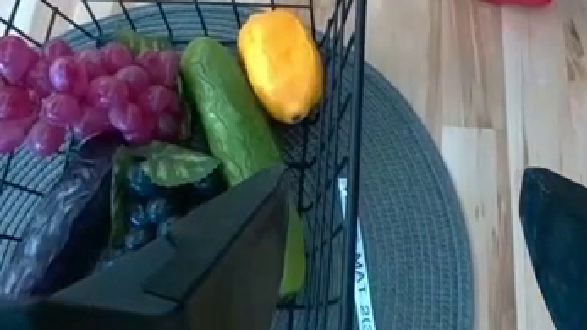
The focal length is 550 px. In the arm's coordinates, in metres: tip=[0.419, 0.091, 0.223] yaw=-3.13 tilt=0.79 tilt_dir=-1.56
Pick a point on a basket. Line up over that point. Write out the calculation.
Basket: at (354, 78)
Spot straight below the gripper: (387, 300)
Offset right in the picture: about -0.015 m
Offset up in the picture: about 0.078 m
Picture right, in the arm's axes = (cos(yaw), sin(yaw)) = (cos(-3.13), sin(-3.13)) = (-1.000, -0.012)
Picture up, in the arm's axes = (-sin(yaw), cos(yaw)) = (0.012, -1.000)
Move = offset right * picture right + offset up * picture up = -0.015 * (-1.000, -0.012) + 0.078 * (0.012, -1.000) = (0.016, -0.078) m
Target = tip + move = (0.419, 0.091) + (0.016, -0.078) = (0.435, 0.013) m
Distance to move = sqrt(0.016^2 + (-0.078)^2) = 0.080 m
Lined up to begin with (within 0.02 m)? 0.080 >= 0.02, so no
